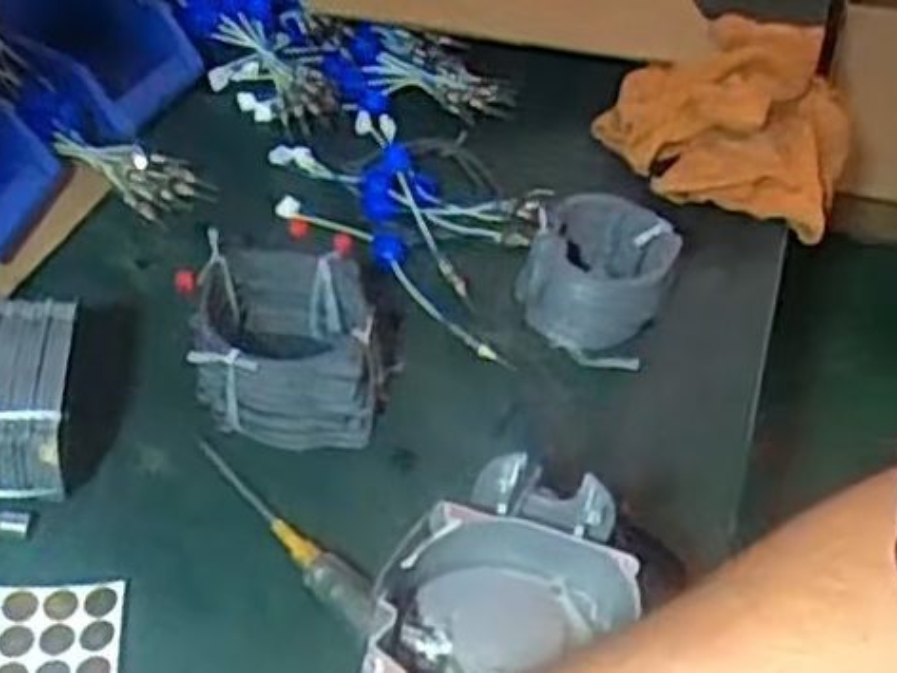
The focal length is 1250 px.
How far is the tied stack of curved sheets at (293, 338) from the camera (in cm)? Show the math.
Endpoints: (290, 249), (290, 451)
Real size ≈ 14.3 cm
Size in pixels = 451 − 249 = 202 px
Depth = focal length × real size / size in pixels = 1250 × 14.3 / 202 = 88.5 cm
